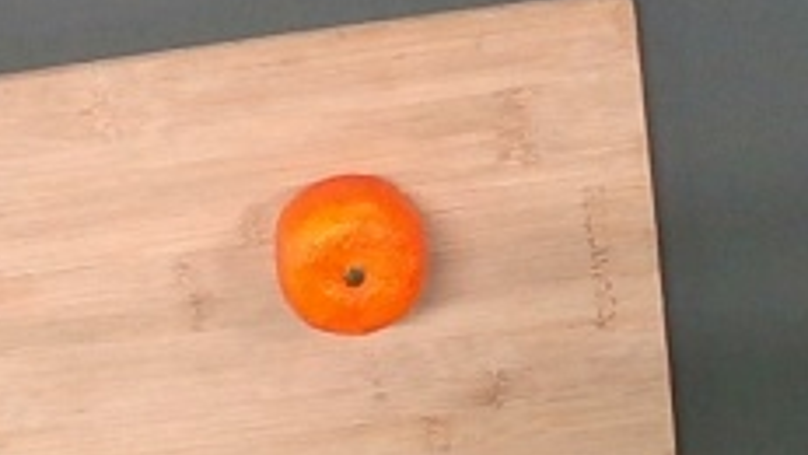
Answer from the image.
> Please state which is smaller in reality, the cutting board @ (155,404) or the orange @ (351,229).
orange
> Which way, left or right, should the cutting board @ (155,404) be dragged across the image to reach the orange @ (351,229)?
right
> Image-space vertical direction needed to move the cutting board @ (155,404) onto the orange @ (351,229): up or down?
up
